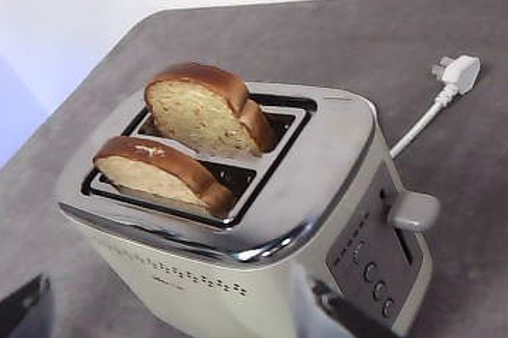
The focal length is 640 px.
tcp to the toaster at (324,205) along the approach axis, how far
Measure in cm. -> Approximately 22.5cm.
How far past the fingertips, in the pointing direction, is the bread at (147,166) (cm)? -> Approx. 27.0cm.
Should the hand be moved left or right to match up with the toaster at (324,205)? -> Right, I think.
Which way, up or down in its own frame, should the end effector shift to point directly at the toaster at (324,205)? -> The gripper should go down.
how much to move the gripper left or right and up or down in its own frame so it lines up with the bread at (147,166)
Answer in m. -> Move the gripper 0.018m left and 0.076m down.
